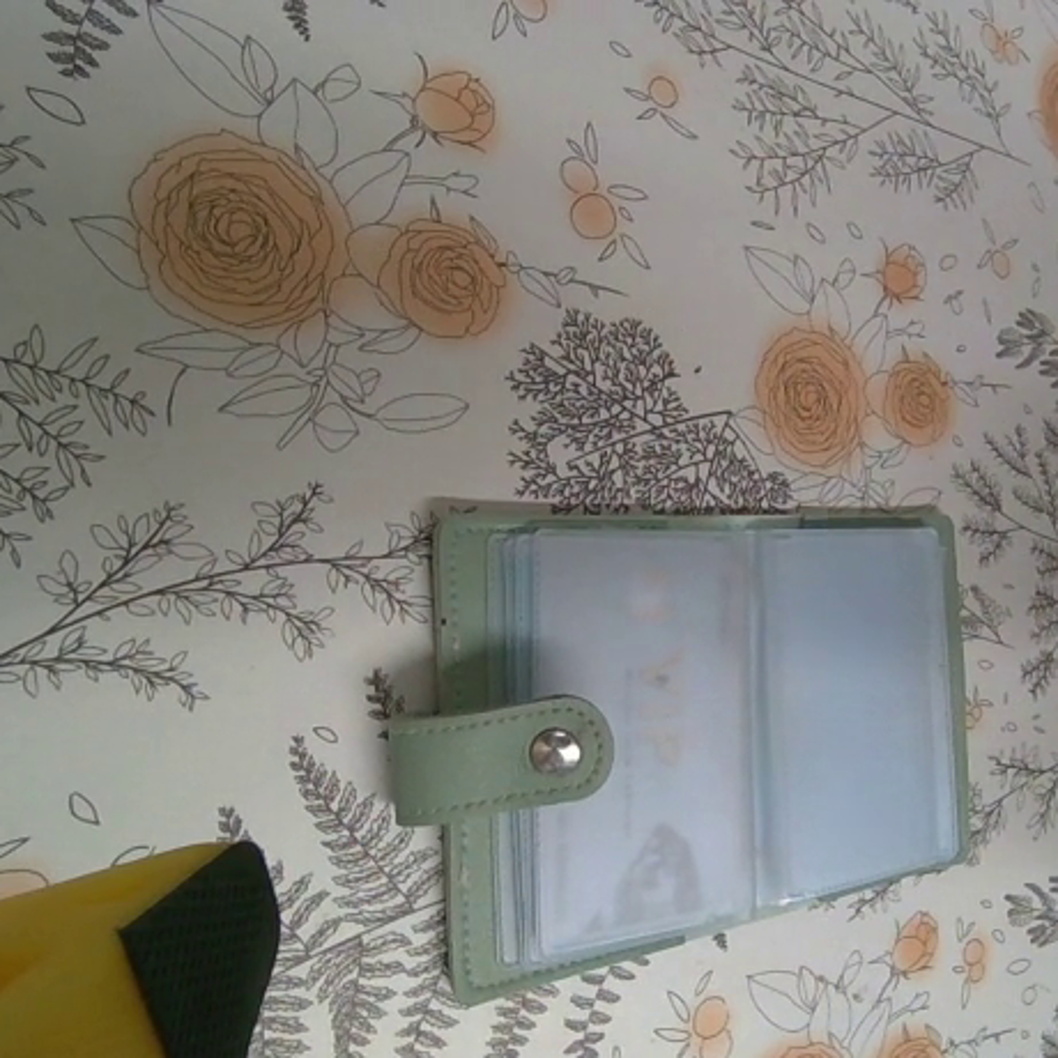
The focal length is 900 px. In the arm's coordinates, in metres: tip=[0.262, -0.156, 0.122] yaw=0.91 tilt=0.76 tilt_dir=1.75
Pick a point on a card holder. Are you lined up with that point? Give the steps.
Card holder: at (702, 734)
Where the gripper would land, going straight down: (408, 769)
Offset right in the picture ≈ 0.074 m
Offset up in the picture ≈ 0.001 m
Picture right, in the arm's axes = (cos(yaw), sin(yaw)) = (cos(0.91), sin(0.91)) = (0.614, 0.790)
Picture up, in the arm's axes = (-sin(yaw), cos(yaw)) = (-0.790, 0.614)
Move = offset right × picture right + offset up × picture up = 0.074 × (0.614, 0.790) + 0.001 × (-0.790, 0.614) = (0.045, 0.059) m
New position = tip + move = (0.262, -0.156) + (0.045, 0.059) = (0.307, -0.097) m
Length of the move = √(0.045² + 0.059²) = 0.074 m
Lined up (within 0.02 m)? 0.074 ≥ 0.02, so no
